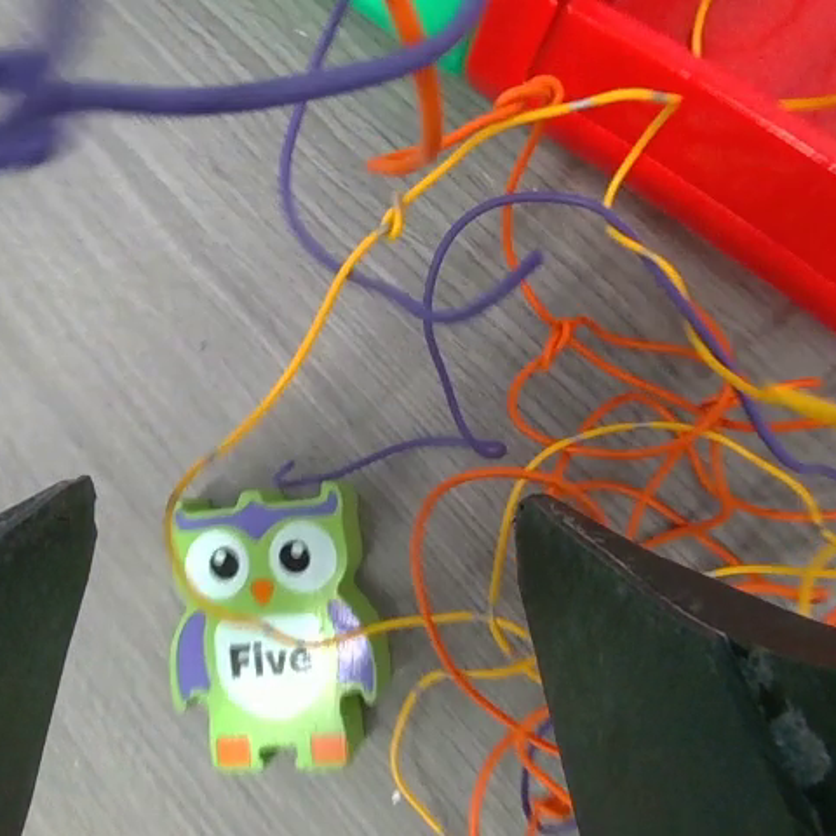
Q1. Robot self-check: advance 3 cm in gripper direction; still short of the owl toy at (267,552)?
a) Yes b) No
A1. b) No

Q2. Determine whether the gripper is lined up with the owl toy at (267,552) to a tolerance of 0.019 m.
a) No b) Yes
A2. a) No

